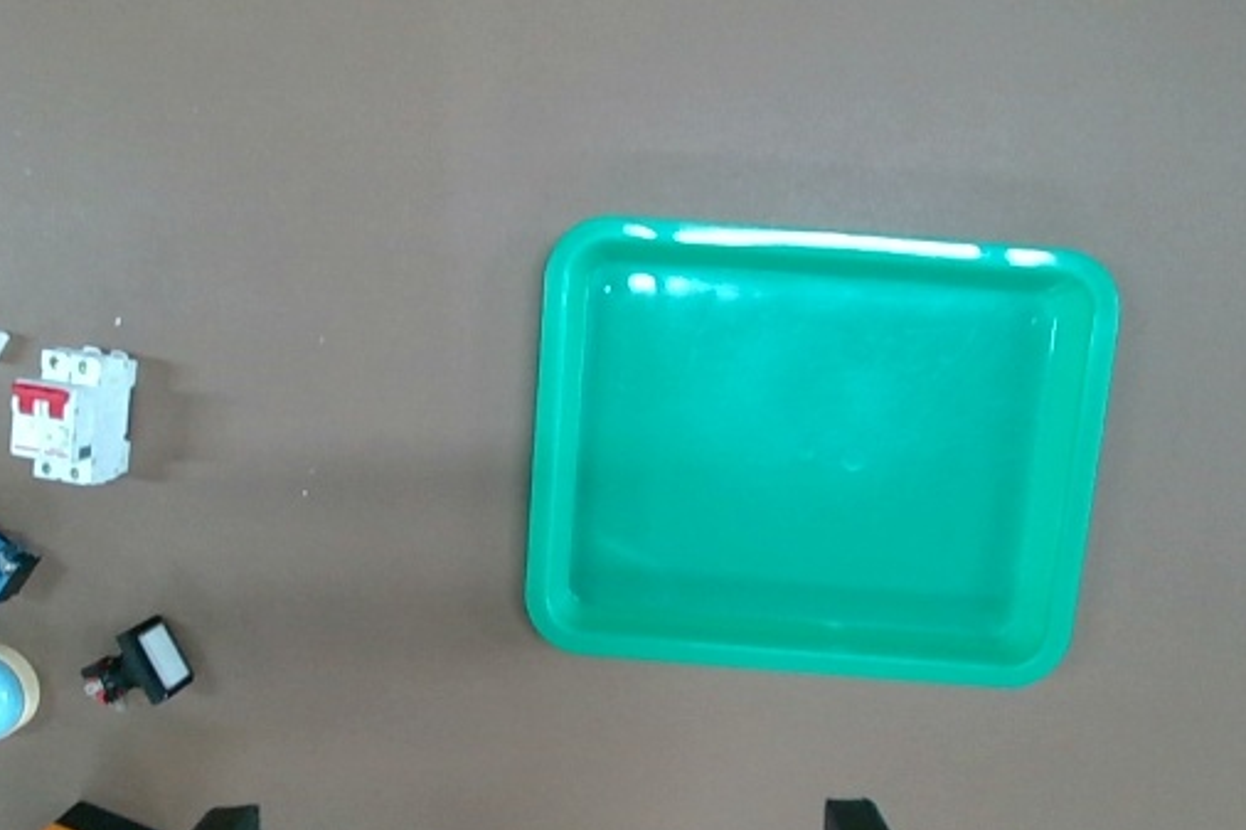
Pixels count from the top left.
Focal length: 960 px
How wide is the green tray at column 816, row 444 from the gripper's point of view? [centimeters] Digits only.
33.0
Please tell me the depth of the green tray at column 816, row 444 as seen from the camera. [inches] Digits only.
23.2
